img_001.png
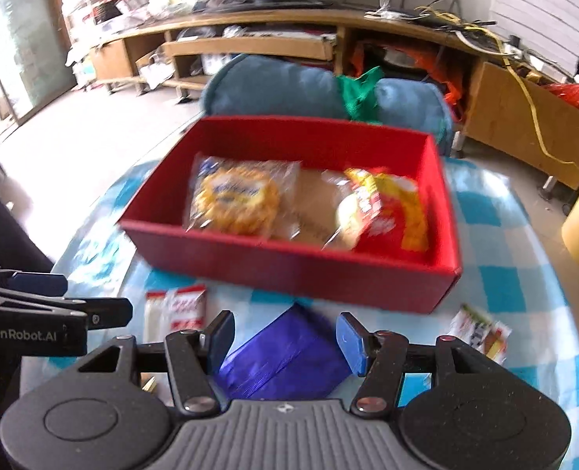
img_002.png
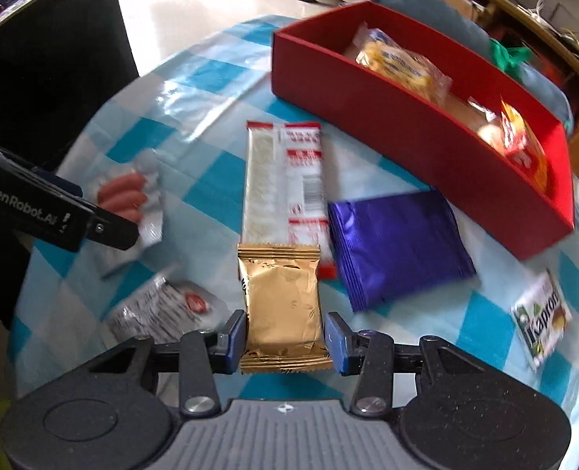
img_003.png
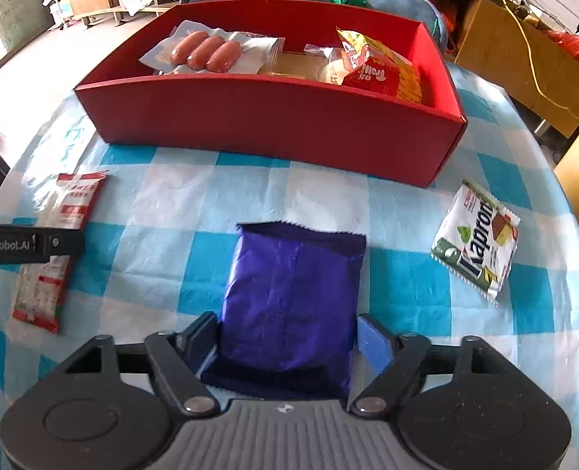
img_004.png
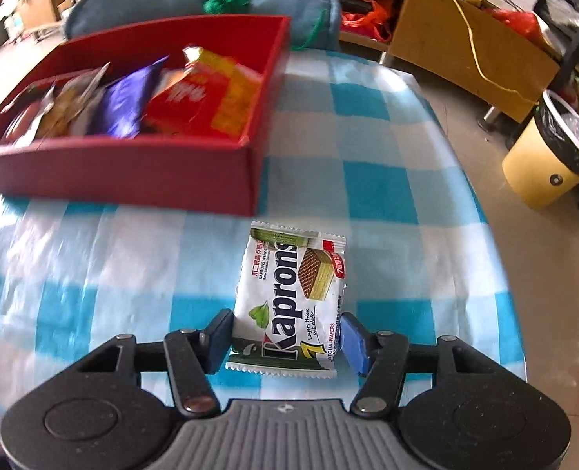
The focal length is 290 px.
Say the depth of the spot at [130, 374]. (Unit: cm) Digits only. 6
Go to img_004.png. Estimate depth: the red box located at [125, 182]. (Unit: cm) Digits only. 16
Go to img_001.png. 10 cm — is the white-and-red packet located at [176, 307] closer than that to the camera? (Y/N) N
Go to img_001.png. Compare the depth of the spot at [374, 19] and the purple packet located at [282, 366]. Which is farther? spot at [374, 19]
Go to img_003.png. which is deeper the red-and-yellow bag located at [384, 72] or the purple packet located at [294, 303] red-and-yellow bag
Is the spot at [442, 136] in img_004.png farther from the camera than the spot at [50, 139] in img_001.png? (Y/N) N
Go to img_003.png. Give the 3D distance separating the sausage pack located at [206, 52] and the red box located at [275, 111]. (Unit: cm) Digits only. 8
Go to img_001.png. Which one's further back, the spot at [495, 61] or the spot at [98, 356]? spot at [495, 61]
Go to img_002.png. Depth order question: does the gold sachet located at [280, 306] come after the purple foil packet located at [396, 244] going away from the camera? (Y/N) N
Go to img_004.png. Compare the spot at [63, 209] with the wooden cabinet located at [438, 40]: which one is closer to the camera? spot at [63, 209]
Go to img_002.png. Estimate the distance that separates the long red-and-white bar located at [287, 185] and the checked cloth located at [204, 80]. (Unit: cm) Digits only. 17
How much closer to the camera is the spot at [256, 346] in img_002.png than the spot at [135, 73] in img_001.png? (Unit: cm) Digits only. 105
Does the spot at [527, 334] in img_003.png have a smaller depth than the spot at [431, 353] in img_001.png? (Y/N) N
